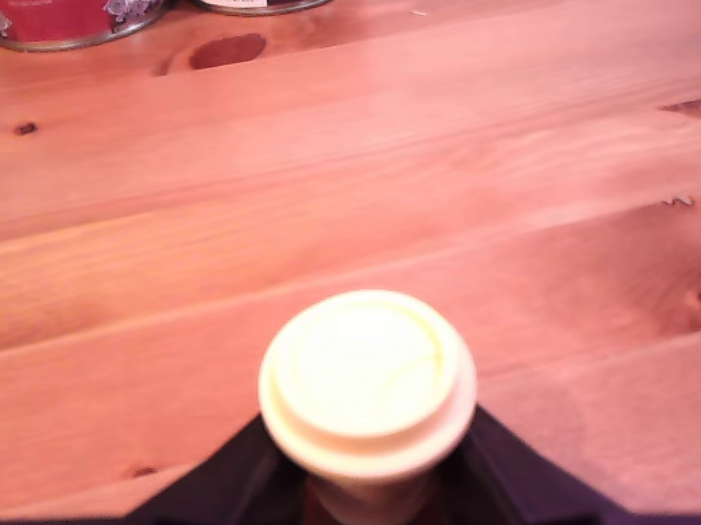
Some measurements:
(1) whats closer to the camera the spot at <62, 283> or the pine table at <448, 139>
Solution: The spot at <62, 283> is in front.
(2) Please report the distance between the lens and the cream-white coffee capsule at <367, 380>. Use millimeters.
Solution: Approximately 92 millimeters.
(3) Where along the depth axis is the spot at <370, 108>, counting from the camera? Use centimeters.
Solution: The camera is 23.3 centimeters from the spot at <370, 108>.
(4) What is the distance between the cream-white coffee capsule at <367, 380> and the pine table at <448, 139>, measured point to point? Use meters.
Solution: It comes to 0.141 meters.
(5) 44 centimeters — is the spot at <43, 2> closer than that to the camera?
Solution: Yep
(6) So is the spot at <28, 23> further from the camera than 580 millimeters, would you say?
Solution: Nope
